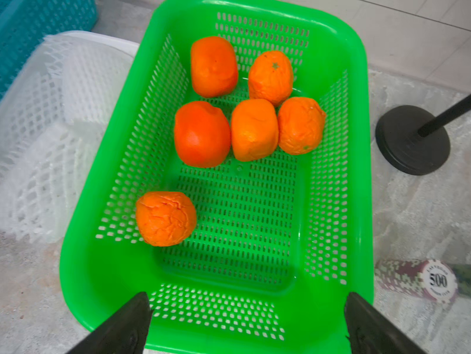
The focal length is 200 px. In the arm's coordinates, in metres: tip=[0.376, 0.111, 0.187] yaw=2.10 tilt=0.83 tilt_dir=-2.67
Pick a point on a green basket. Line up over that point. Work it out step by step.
Green basket: pixel (248, 289)
Where the gripper would land: (236, 280)
Error right in the picture ≈ 0.014 m
Error up in the picture ≈ -0.010 m
Picture right, in the arm's axes = (cos(yaw), sin(yaw)) = (cos(2.10), sin(2.10)) = (-0.505, 0.863)
Picture up, in the arm's axes = (-sin(yaw), cos(yaw)) = (-0.863, -0.505)
Move = error right * picture right + error up * picture up = 0.014 * (-0.505, 0.863) + (-0.010) * (-0.863, -0.505) = (0.002, 0.017) m
New position = tip + move = (0.376, 0.111) + (0.002, 0.017) = (0.378, 0.128) m
Length of the move = sqrt(0.002^2 + 0.017^2) = 0.017 m
Lined up already (within 0.02 m)? 0.017 < 0.02, so yes
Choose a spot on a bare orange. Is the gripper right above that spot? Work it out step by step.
Bare orange: pixel (214, 73)
Where the gripper would land: (236, 280)
Error right in the picture ≈ -0.038 m
Error up in the picture ≈ 0.244 m
Picture right, in the arm's axes = (cos(yaw), sin(yaw)) = (cos(2.10), sin(2.10)) = (-0.505, 0.863)
Picture up, in the arm's axes = (-sin(yaw), cos(yaw)) = (-0.863, -0.505)
Move = error right * picture right + error up * picture up = -0.038 * (-0.505, 0.863) + 0.244 * (-0.863, -0.505) = (-0.191, -0.156) m
New position = tip + move = (0.376, 0.111) + (-0.191, -0.156) = (0.185, -0.045) m
Length of the move = sqrt((-0.191)^2 + (-0.156)^2) = 0.247 m
Lined up (within 0.02 m)? 0.247 >= 0.02, so no
